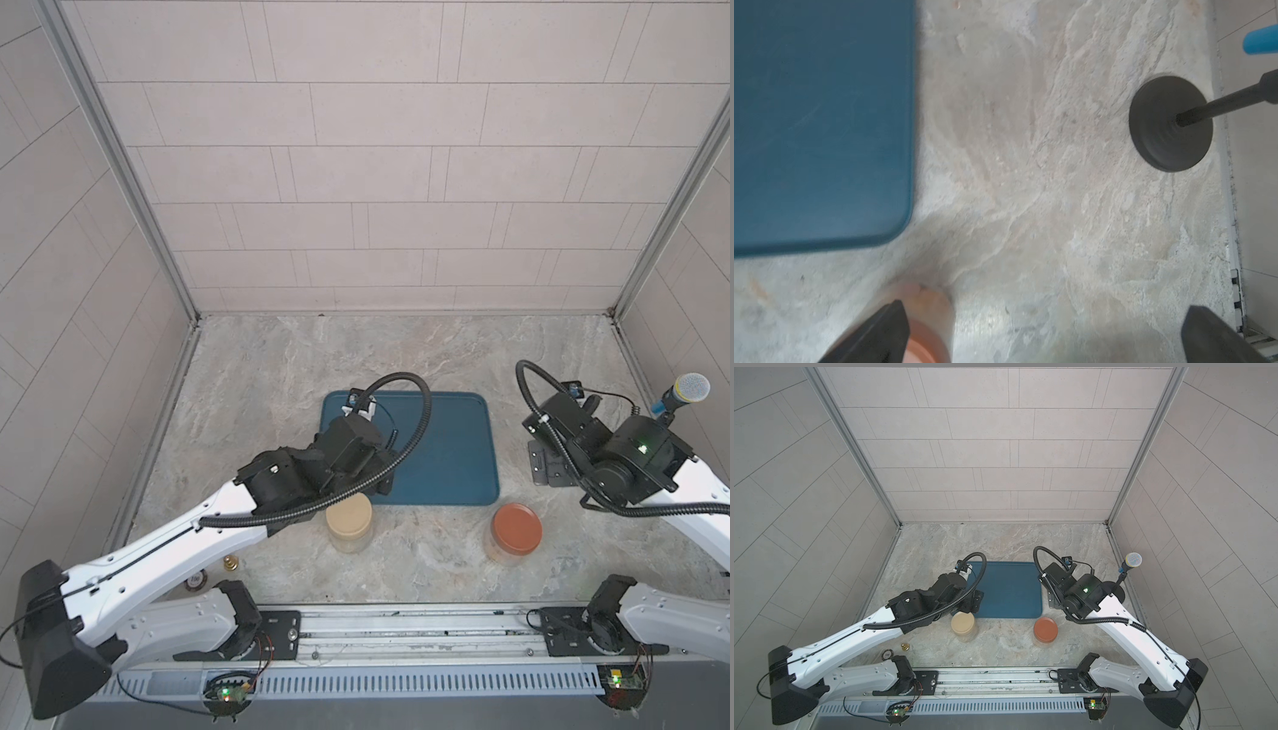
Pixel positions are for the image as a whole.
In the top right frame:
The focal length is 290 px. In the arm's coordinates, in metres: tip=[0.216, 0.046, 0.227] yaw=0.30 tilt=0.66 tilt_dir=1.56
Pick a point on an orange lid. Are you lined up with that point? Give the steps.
Orange lid: pixel (928, 348)
Where the gripper would land if lowered vertically: (997, 238)
Offset right in the picture ≈ -0.050 m
Offset up in the picture ≈ -0.058 m
Picture right, in the arm's axes = (cos(yaw), sin(yaw)) = (cos(0.30), sin(0.30)) = (0.955, 0.296)
Picture up, in the arm's axes = (-sin(yaw), cos(yaw)) = (-0.296, 0.955)
Move = offset right × picture right + offset up × picture up = -0.050 × (0.955, 0.296) + (-0.058) × (-0.296, 0.955) = (-0.031, -0.070) m
Target = tip + move = (0.216, 0.046) + (-0.031, -0.070) = (0.185, -0.024) m
Length of the move = √((-0.031)² + (-0.070)²) = 0.077 m
Lined up (within 0.02 m)? 0.077 ≥ 0.02, so no
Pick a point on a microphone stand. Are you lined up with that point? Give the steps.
Microphone stand: pixel (1170, 122)
Where the gripper would land if lowered vertically: (997, 238)
Offset right in the picture ≈ 0.208 m
Offset up in the picture ≈ 0.127 m
Picture right, in the arm's axes = (cos(yaw), sin(yaw)) = (cos(0.30), sin(0.30)) = (0.955, 0.296)
Picture up, in the arm's axes = (-sin(yaw), cos(yaw)) = (-0.296, 0.955)
Move = offset right × picture right + offset up × picture up = 0.208 × (0.955, 0.296) + 0.127 × (-0.296, 0.955) = (0.161, 0.183) m
Target = tip + move = (0.216, 0.046) + (0.161, 0.183) = (0.377, 0.229) m
Length of the move = √(0.161² + 0.183²) = 0.244 m
Lined up (within 0.02 m)? 0.244 ≥ 0.02, so no
